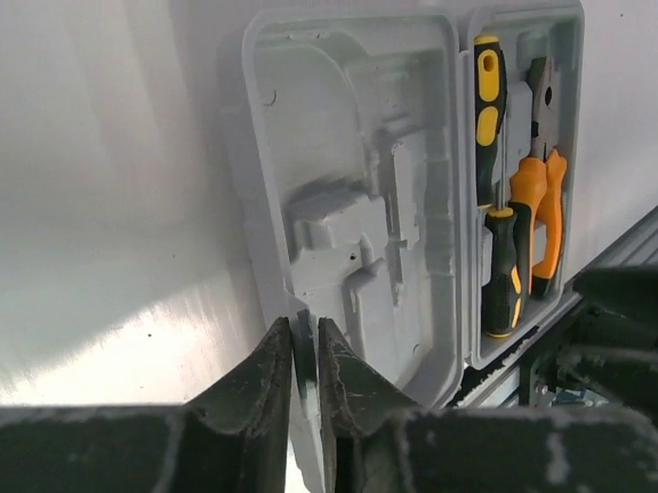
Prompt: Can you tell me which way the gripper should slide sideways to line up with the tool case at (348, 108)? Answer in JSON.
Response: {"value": "right"}

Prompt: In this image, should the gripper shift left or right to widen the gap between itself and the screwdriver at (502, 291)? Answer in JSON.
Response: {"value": "left"}

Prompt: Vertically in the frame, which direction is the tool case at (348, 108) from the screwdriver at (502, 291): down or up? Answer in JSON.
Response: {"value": "up"}

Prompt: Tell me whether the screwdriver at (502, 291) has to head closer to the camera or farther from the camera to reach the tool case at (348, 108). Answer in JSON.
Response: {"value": "closer"}

